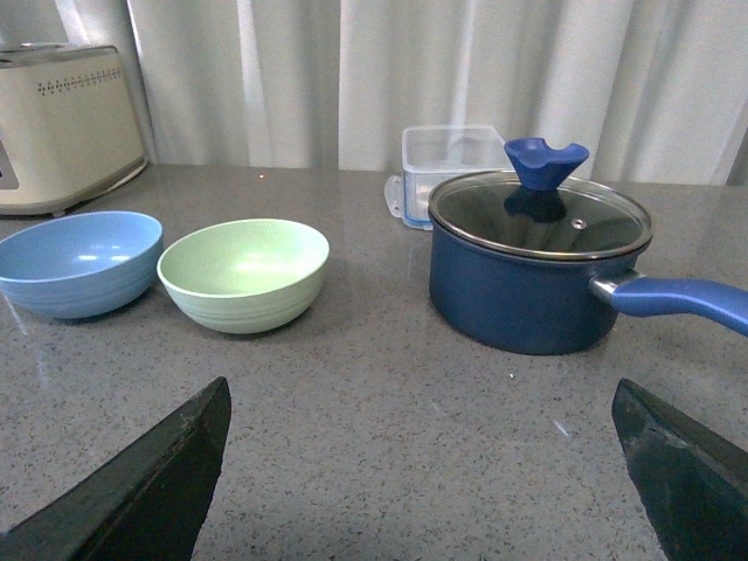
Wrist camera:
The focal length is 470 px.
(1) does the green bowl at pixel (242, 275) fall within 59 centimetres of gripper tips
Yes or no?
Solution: yes
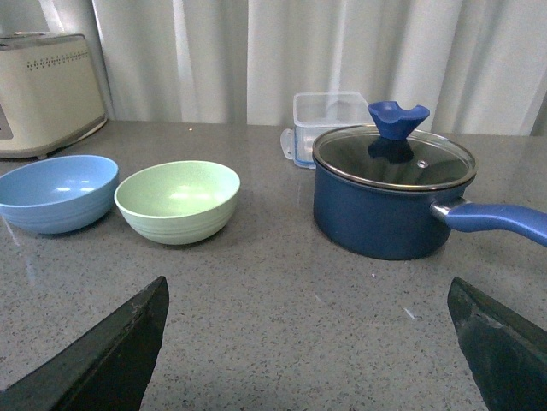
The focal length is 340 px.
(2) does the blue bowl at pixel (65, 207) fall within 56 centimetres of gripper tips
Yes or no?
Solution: yes
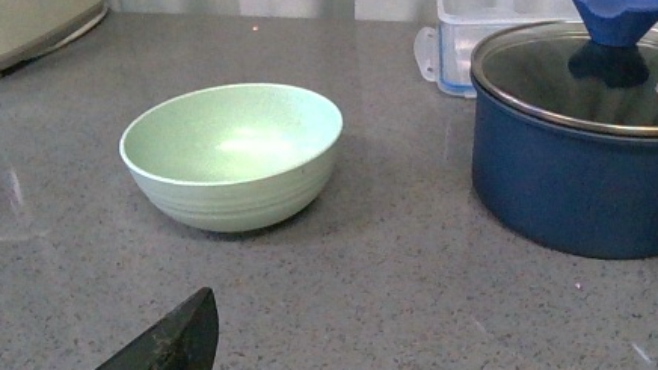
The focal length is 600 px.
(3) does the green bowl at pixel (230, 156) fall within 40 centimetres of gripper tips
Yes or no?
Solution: yes
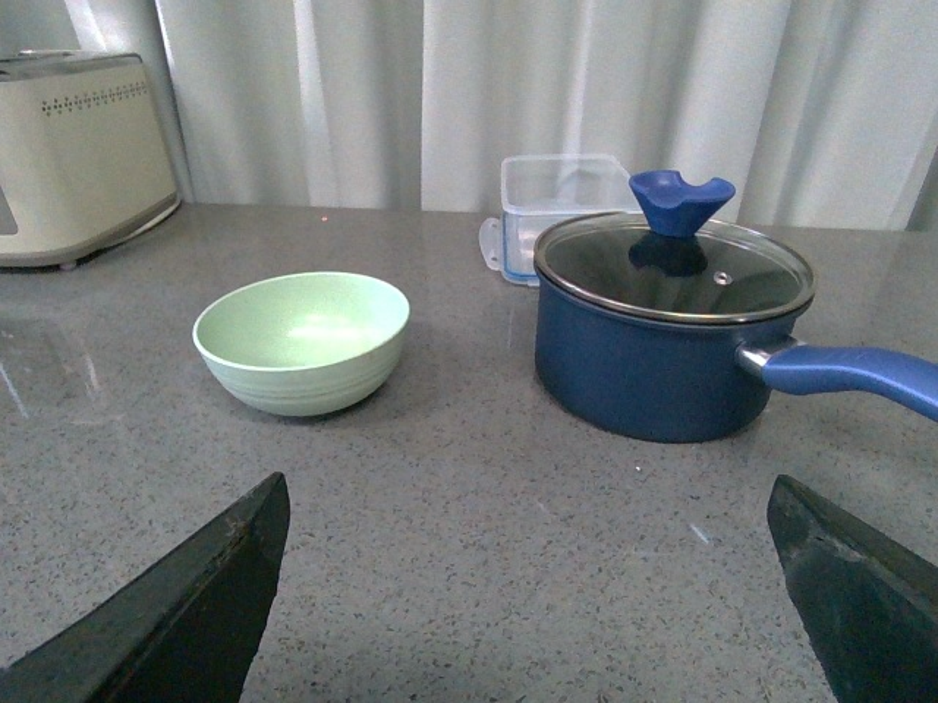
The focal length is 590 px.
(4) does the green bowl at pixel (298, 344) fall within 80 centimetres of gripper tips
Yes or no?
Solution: yes
